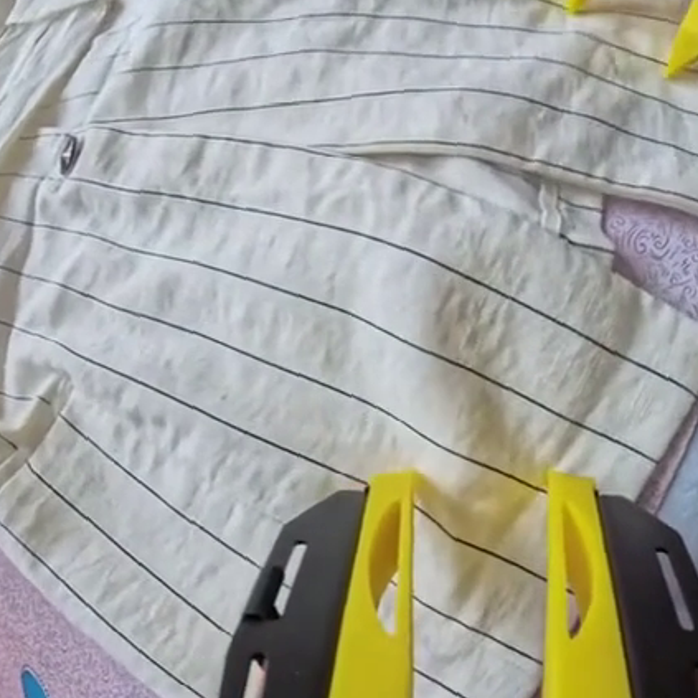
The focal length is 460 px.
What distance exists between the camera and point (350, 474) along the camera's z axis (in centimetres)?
14.4

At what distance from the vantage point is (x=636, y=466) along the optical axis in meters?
0.123

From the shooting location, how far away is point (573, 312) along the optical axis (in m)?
0.141

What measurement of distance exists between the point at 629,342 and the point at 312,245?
11.3 centimetres

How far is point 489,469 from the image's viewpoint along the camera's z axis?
0.132 metres

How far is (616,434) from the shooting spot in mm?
128

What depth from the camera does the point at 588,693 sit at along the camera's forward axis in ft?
0.164

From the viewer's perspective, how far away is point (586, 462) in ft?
0.421

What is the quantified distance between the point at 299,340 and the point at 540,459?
8.9 cm

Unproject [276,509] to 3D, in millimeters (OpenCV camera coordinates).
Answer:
(-25, 50, 144)

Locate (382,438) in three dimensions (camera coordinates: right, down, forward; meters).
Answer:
(0.010, 0.028, 0.146)

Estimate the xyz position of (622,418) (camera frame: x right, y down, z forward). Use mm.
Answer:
(86, 18, 129)

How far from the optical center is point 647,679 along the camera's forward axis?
4.9cm

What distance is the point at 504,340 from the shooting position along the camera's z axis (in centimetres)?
14.6
